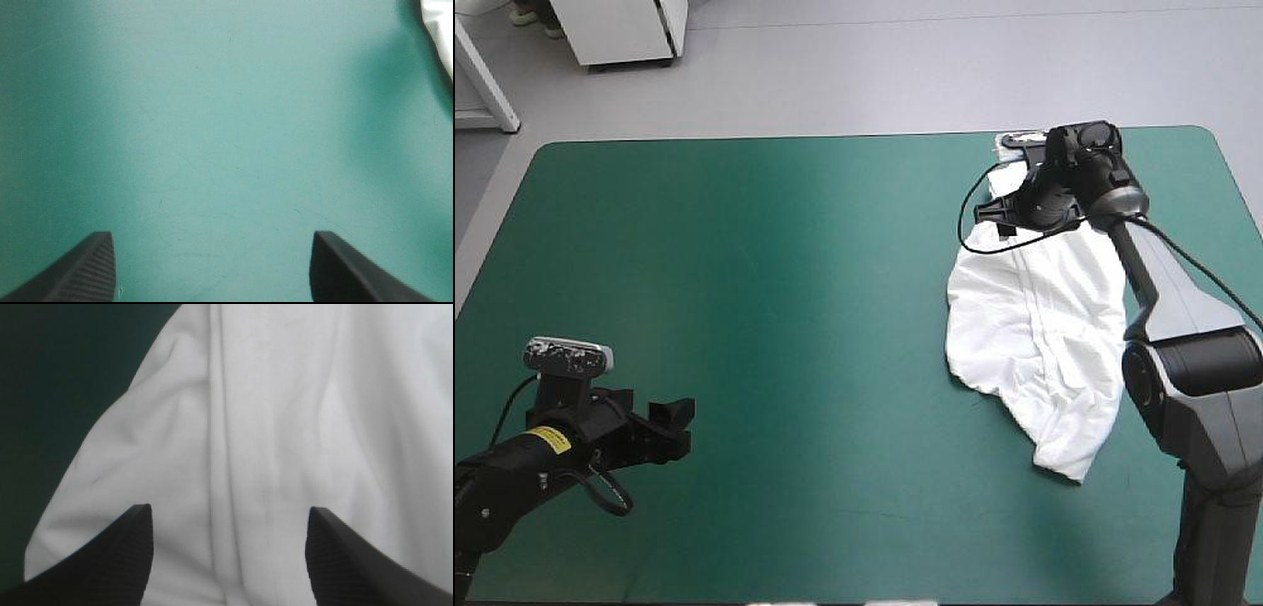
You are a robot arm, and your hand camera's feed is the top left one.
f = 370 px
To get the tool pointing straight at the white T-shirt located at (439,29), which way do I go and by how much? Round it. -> right by 10 inches, up by 2 inches
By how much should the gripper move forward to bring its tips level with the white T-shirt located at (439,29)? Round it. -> 13 inches
